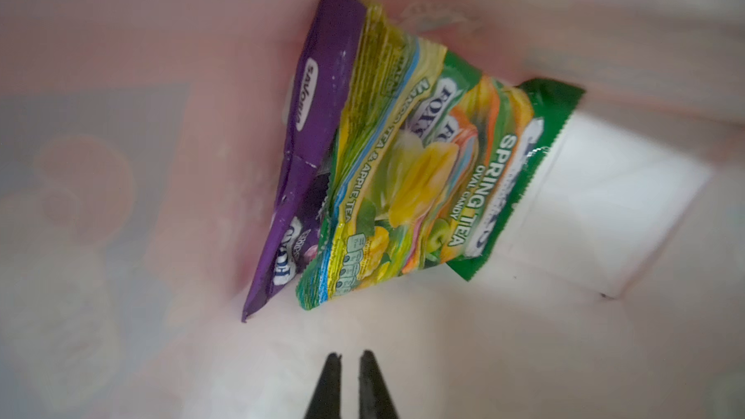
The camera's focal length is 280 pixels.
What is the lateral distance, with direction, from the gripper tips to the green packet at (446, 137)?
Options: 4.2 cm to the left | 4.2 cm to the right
4.2 cm to the right
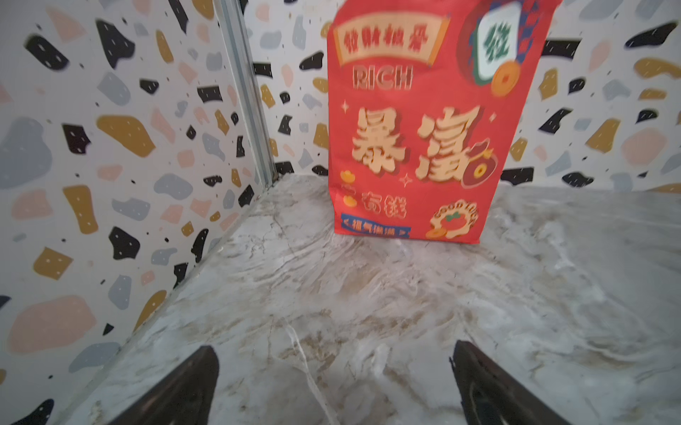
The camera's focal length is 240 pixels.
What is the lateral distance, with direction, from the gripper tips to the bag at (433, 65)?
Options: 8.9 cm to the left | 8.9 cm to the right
8.9 cm to the right
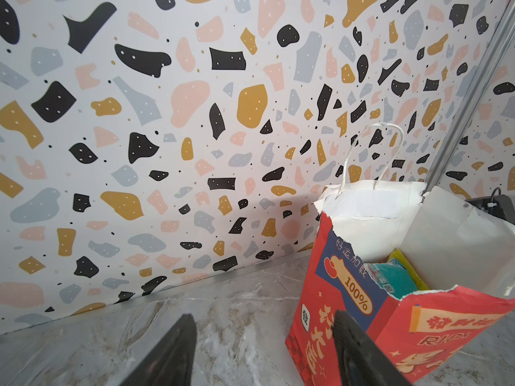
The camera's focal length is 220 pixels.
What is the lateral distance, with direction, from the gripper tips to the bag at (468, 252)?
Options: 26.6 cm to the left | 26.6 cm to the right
26.6 cm to the right
